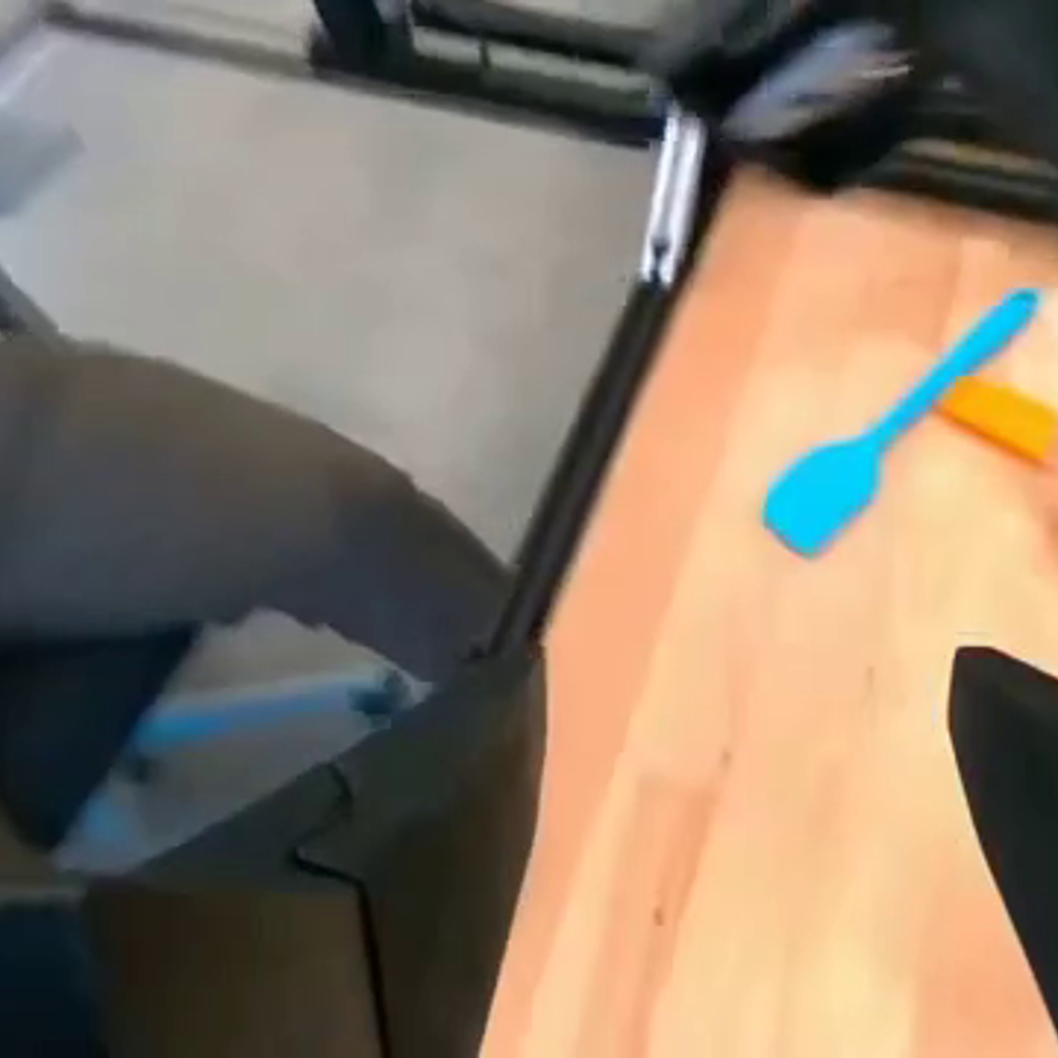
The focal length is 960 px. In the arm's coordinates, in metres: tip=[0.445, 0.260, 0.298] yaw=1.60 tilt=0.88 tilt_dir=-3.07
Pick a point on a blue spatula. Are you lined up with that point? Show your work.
Blue spatula: at (830, 492)
Where the gripper would land if lowered vertically: (738, 957)
Offset right in the picture ≈ 0.052 m
Offset up in the picture ≈ 0.209 m
Picture right, in the arm's axes = (cos(yaw), sin(yaw)) = (cos(1.60), sin(1.60)) = (-0.029, 1.000)
Picture up, in the arm's axes = (-sin(yaw), cos(yaw)) = (-1.000, -0.029)
Move = offset right × picture right + offset up × picture up = 0.052 × (-0.029, 1.000) + 0.209 × (-1.000, -0.029) = (-0.211, 0.046) m
Goal = tip + move = (0.445, 0.260) + (-0.211, 0.046) = (0.234, 0.306) m
Length of the move = √((-0.211)² + 0.046²) = 0.216 m
Lined up (within 0.02 m)? 0.216 ≥ 0.02, so no
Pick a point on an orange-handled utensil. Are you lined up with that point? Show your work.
Orange-handled utensil: at (1012, 418)
Where the gripper would land if lowered vertically: (738, 957)
Offset right in the picture ≈ 0.148 m
Offset up in the picture ≈ 0.249 m
Picture right, in the arm's axes = (cos(yaw), sin(yaw)) = (cos(1.60), sin(1.60)) = (-0.029, 1.000)
Picture up, in the arm's axes = (-sin(yaw), cos(yaw)) = (-1.000, -0.029)
Move = offset right × picture right + offset up × picture up = 0.148 × (-0.029, 1.000) + 0.249 × (-1.000, -0.029) = (-0.253, 0.141) m
Goal = tip + move = (0.445, 0.260) + (-0.253, 0.141) = (0.192, 0.401) m
Length of the move = √((-0.253)² + 0.141²) = 0.290 m
Lined up (within 0.02 m)? 0.290 ≥ 0.02, so no
